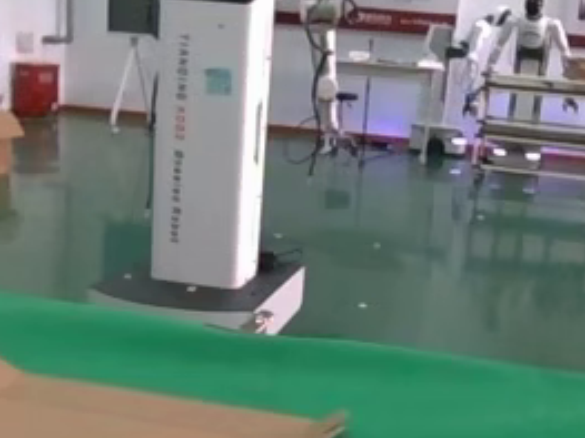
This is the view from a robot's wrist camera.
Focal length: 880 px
What's the z-distance of the surface at 185,203 from the camera?
1: 1.2 meters 2: 1.8 meters 3: 2.6 meters
=> 3
Of the surface at 190,61 and the surface at 21,361, which sits deeper in the scene?
1: the surface at 190,61 2: the surface at 21,361
=> 1
quick q: the surface at 72,387 farther from cam than the surface at 345,61?
1: Yes 2: No
=> 2
I need to know: is the surface at 216,67 over 4.6 meters from the camera?
1: No 2: Yes
=> 1
What's the distance from my viewpoint to the surface at 23,72?
1: 6.8 meters 2: 22.8 meters 3: 12.5 meters
=> 1
Find the distance between the surface at 21,361 and the surface at 345,61.
1: 4.0 meters 2: 5.7 meters
=> 2
